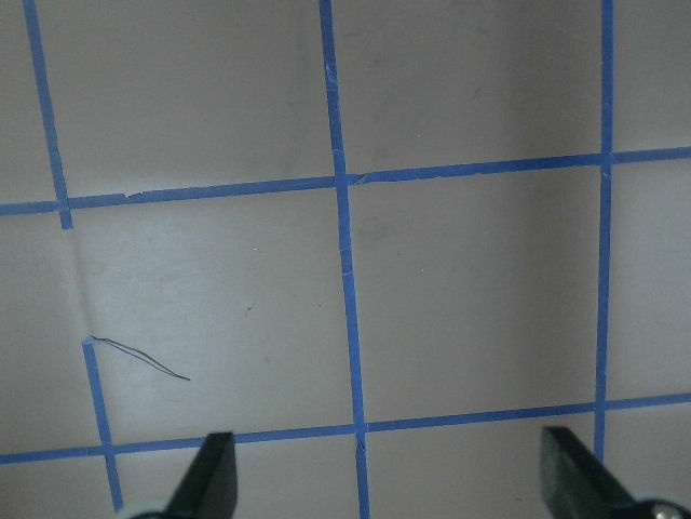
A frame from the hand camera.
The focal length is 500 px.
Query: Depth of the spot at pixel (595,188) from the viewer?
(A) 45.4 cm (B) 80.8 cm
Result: (A)
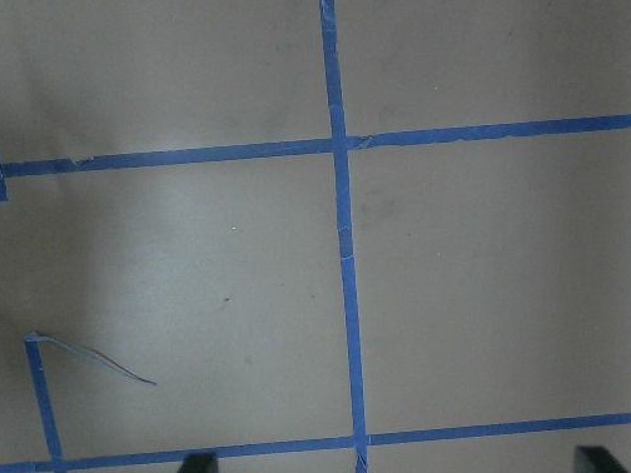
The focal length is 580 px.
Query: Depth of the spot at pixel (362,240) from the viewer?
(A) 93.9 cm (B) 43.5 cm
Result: (B)
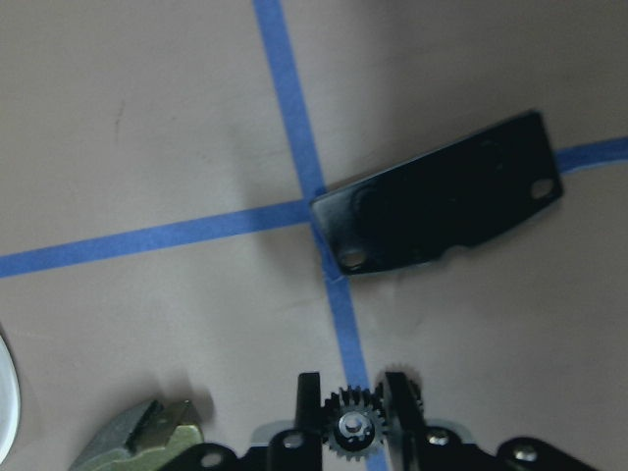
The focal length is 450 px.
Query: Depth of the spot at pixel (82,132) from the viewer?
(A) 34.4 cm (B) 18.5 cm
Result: (B)
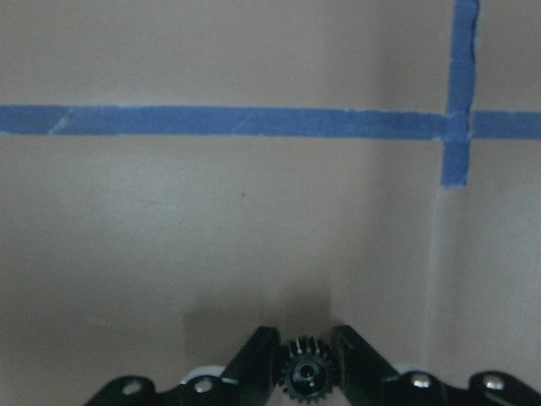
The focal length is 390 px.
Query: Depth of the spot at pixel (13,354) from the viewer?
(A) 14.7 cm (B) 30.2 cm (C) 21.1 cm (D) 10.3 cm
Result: (A)
